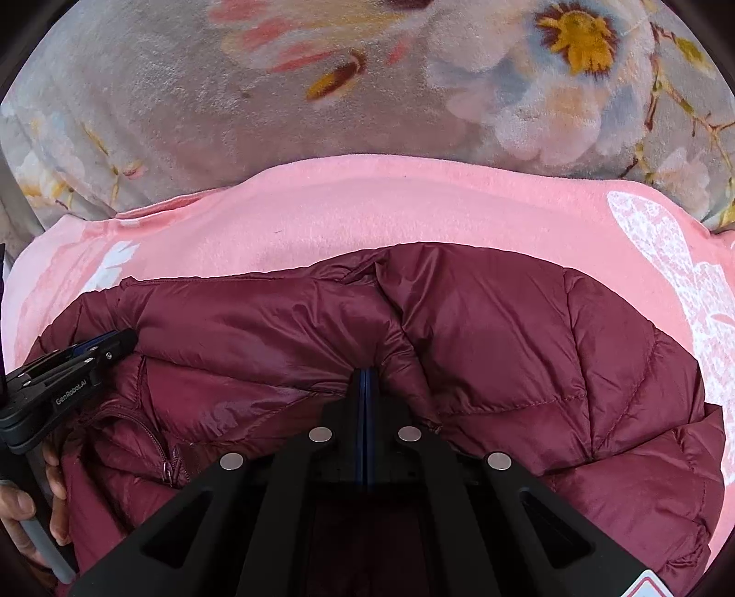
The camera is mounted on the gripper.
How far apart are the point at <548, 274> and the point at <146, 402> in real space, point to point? 9 in
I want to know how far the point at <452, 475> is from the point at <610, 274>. 7 in
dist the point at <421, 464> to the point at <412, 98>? 9 in
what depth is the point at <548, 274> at 4 in
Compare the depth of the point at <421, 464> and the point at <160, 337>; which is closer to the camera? the point at <421, 464>
